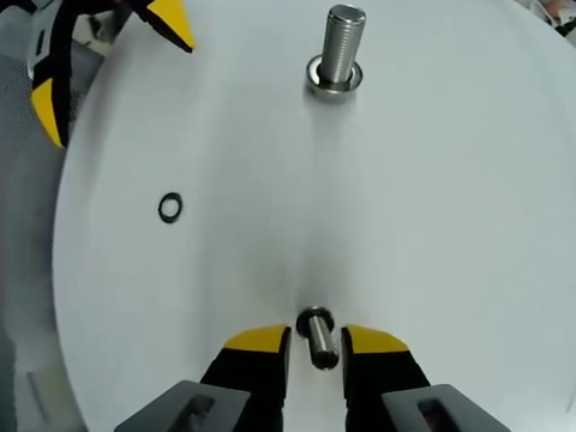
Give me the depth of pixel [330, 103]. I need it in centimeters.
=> roughly 15.4 cm
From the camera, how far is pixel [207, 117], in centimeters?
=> roughly 15.5 cm
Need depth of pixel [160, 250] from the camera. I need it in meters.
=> roughly 0.141 m
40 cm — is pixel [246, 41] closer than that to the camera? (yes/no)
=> yes
